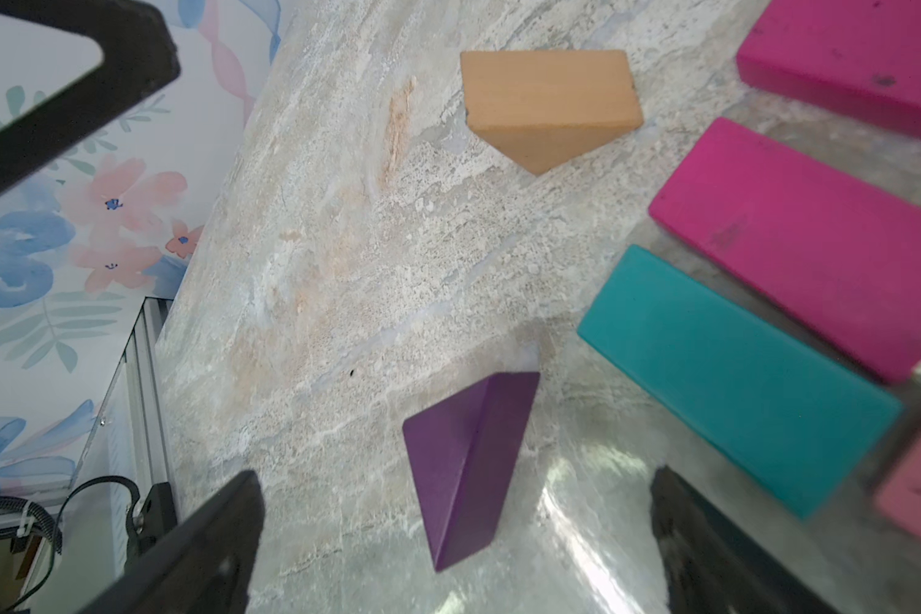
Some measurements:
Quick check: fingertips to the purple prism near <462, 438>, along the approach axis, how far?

24 millimeters.

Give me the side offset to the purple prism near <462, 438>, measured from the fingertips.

1 millimeter to the left.

